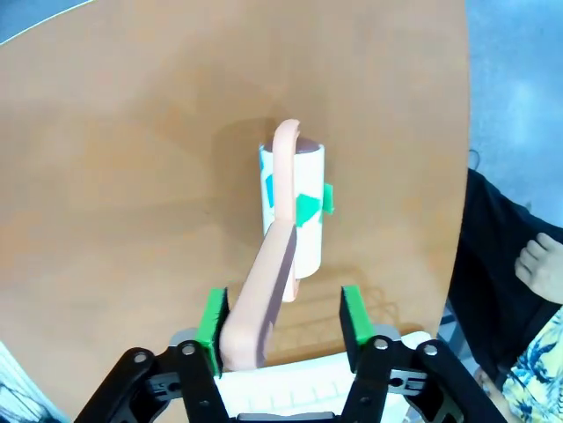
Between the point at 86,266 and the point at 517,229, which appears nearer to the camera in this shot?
the point at 86,266

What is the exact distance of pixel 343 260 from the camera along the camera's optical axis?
11.77 inches

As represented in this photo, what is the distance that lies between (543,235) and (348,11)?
18.04 inches

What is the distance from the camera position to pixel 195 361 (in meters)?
0.094

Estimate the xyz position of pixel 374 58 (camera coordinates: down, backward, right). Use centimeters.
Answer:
(-12.4, -22.3, 7.3)

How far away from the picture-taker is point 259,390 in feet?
1.091

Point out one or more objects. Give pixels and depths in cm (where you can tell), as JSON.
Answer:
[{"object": "table", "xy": [132, 133], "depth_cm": 21.8}, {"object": "lint roller", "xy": [296, 202]}]

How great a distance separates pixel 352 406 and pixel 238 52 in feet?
0.723

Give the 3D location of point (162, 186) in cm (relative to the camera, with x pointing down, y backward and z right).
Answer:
(-2.4, -24.0, -9.4)

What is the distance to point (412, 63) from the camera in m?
0.229

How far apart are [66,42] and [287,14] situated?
0.557 ft

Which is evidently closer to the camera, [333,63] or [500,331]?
[333,63]

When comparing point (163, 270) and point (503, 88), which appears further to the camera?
point (503, 88)

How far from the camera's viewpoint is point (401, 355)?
0.101m

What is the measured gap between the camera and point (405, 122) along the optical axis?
250 millimetres

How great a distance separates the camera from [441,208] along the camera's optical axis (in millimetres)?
294

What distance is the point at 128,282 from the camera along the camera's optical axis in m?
0.271

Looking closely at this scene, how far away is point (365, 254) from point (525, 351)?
0.414m
